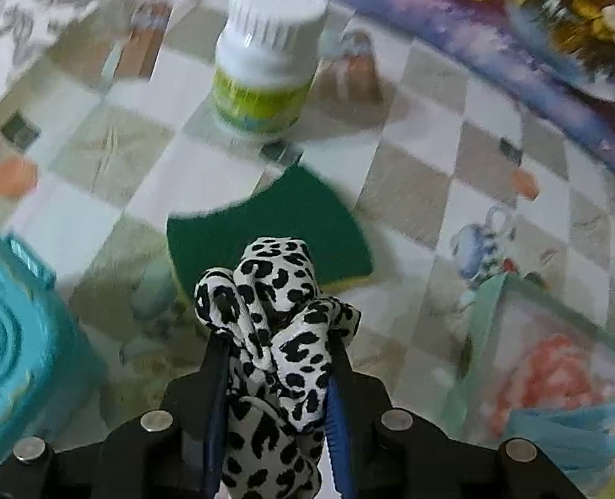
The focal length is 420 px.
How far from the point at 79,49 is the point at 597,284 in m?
0.452

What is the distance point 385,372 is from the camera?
0.226 metres

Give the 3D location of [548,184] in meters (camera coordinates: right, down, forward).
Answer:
(0.215, -0.055, 0.321)

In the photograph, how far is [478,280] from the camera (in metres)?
0.265

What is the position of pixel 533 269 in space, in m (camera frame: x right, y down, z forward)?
(0.172, 0.016, 0.282)

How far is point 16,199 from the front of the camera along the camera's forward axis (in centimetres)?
20.3

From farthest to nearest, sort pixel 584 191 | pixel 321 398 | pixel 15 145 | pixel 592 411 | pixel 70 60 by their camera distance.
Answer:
pixel 584 191 > pixel 70 60 > pixel 15 145 > pixel 592 411 > pixel 321 398

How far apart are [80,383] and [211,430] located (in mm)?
102

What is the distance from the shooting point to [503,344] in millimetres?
248

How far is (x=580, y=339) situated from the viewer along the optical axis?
0.851 feet

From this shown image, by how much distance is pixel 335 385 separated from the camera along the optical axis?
0.094 meters

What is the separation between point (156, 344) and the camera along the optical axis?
201mm

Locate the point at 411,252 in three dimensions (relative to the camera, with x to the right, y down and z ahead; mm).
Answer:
(67, 2, 260)

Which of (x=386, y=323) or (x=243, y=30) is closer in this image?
(x=243, y=30)

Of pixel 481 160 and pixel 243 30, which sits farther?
pixel 481 160

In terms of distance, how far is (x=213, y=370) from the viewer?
9.6 centimetres

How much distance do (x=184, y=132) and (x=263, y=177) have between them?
6.0 cm

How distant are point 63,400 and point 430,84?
1.131ft

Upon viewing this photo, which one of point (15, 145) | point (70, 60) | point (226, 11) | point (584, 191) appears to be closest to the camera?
point (15, 145)

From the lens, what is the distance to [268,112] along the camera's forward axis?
227 millimetres

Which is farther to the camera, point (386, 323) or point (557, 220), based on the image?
point (557, 220)

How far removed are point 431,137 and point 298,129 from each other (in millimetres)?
107

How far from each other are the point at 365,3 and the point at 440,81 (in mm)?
105
